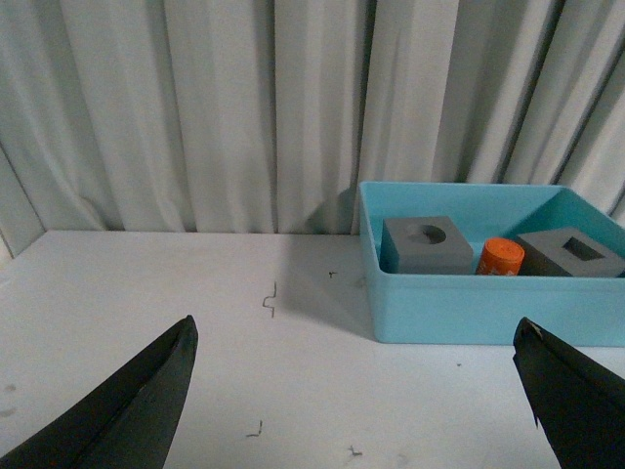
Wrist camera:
The spot at (x=255, y=398) sits 0.384 m from the camera.
The spot at (x=470, y=15) sits 0.474 m from the camera.
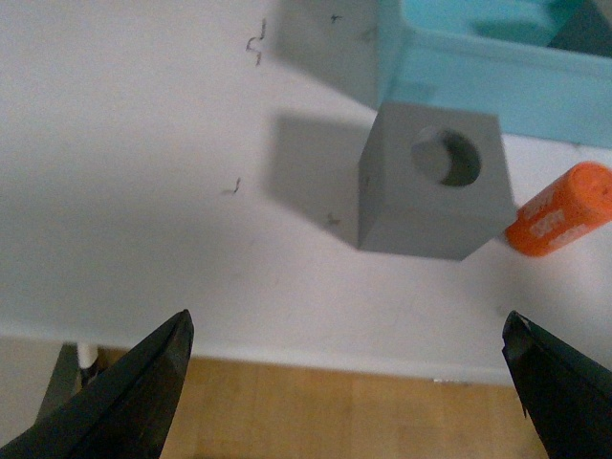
The spot at (x=207, y=162) sits 0.338 m from the camera.
The spot at (x=366, y=212) sits 0.289 m from the camera.
